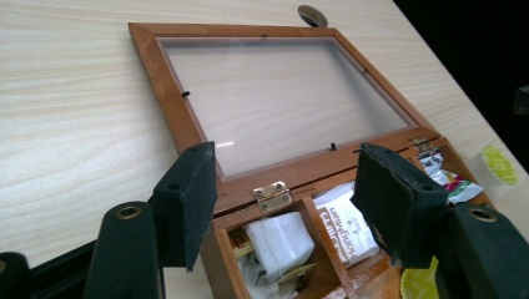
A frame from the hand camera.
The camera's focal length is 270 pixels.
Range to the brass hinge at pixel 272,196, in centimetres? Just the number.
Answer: 17.1
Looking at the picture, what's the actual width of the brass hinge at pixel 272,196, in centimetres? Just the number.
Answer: 1.4
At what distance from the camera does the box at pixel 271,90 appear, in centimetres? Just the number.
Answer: 28.6
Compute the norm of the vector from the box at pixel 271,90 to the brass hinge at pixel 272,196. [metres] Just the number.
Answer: 0.147
